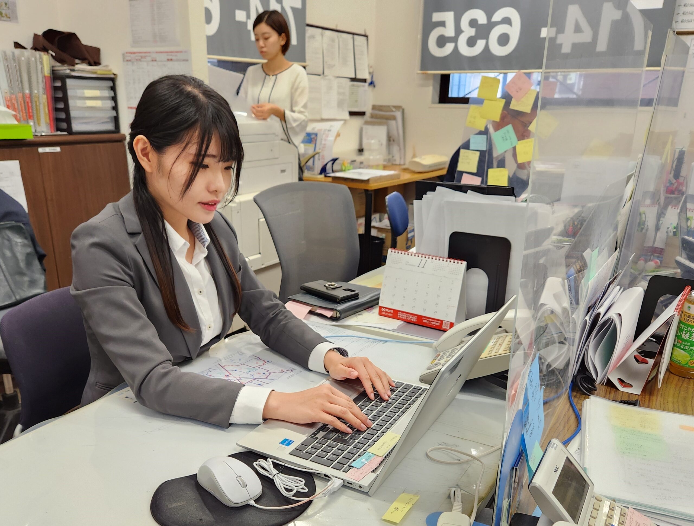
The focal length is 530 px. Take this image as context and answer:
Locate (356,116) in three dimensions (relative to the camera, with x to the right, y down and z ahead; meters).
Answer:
(0.08, -1.30, 4.66)

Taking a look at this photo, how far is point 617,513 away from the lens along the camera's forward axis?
0.69 m

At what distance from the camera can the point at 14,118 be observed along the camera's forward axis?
2.28 m

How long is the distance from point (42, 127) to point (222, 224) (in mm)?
1691

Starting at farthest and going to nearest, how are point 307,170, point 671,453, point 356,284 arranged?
point 307,170 → point 356,284 → point 671,453

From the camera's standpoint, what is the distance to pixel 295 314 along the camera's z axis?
4.86ft

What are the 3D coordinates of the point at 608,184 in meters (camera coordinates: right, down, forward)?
(0.62, -0.18, 1.24)

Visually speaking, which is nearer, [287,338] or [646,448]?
[646,448]

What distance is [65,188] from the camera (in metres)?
2.52

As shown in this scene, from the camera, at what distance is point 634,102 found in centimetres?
141

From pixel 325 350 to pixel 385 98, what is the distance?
4.03 meters

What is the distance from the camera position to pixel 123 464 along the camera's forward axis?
2.71 feet

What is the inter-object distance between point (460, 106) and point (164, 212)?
3771 millimetres

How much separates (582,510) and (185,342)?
84 cm

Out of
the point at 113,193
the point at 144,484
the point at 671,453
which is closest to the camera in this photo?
the point at 144,484

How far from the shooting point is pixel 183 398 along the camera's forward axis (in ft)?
3.12

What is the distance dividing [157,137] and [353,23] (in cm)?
380

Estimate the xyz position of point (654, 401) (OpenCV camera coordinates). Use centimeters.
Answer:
(67, 30, 114)

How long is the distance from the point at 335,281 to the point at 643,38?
139cm

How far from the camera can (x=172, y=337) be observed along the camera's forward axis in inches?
45.3

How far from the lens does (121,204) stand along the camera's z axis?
1.13 meters

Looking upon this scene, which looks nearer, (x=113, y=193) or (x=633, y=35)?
(x=633, y=35)
